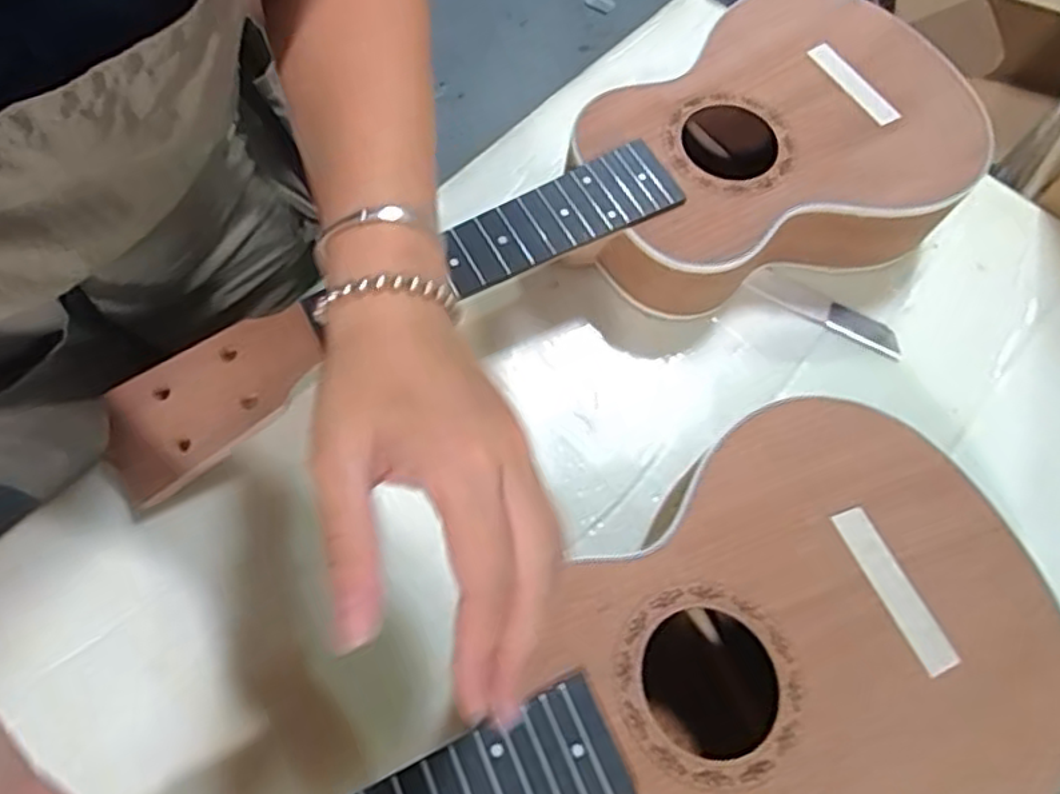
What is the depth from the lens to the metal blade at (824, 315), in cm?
47.4
